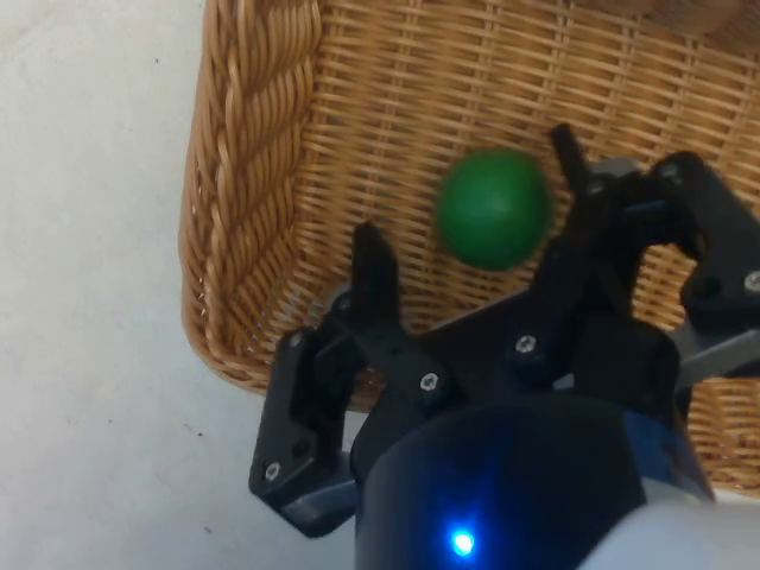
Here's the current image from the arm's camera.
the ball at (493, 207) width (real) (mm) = 43
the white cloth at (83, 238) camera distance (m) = 0.31
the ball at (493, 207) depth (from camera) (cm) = 26
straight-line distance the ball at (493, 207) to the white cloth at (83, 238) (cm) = 18
